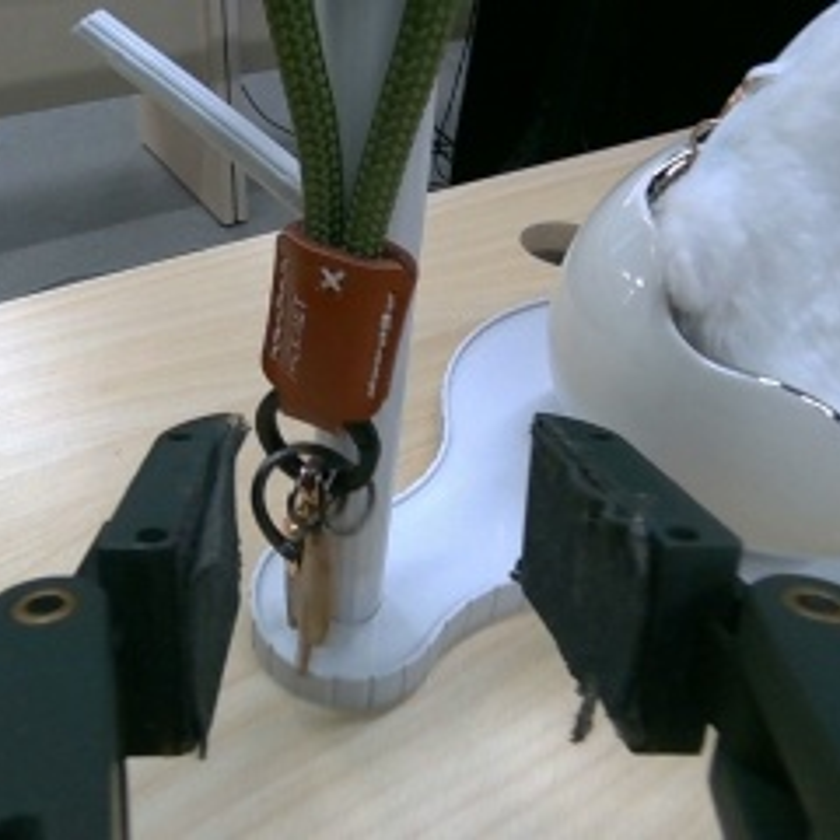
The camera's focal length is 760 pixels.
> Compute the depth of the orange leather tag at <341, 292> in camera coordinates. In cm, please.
Around 12.6 cm.
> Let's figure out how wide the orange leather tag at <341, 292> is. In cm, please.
Around 2.3 cm.
